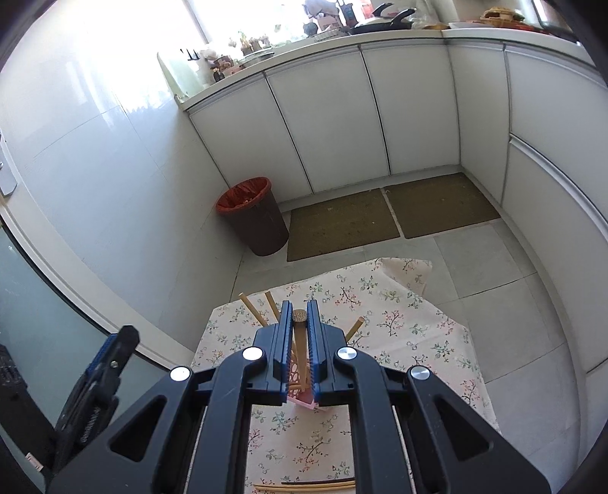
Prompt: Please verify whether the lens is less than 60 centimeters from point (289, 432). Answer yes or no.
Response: yes

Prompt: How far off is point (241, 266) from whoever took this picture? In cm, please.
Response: 112.1 centimeters from the camera.

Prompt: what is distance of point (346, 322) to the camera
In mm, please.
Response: Looks like 452 millimeters.

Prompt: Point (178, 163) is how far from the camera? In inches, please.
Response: I'd estimate 31.3 inches.

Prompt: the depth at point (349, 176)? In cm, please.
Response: About 109.4 centimeters.

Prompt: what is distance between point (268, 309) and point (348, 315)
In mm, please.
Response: That's roughly 189 millimeters.

